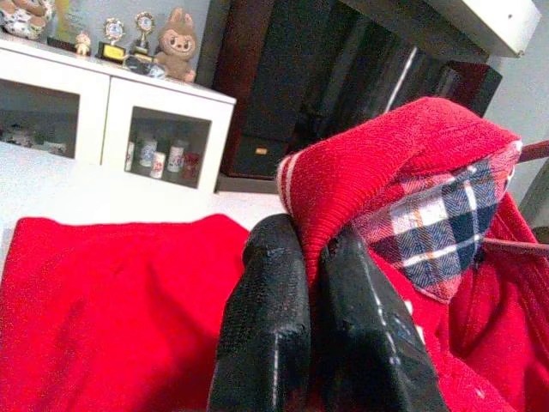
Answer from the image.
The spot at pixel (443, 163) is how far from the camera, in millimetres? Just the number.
100
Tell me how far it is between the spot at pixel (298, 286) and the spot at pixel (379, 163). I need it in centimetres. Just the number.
3.6
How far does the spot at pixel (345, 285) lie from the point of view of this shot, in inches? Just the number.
2.5
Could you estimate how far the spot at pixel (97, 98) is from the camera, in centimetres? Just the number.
89.7
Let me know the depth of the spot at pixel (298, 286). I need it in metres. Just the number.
0.063
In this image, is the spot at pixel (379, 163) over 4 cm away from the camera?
Yes
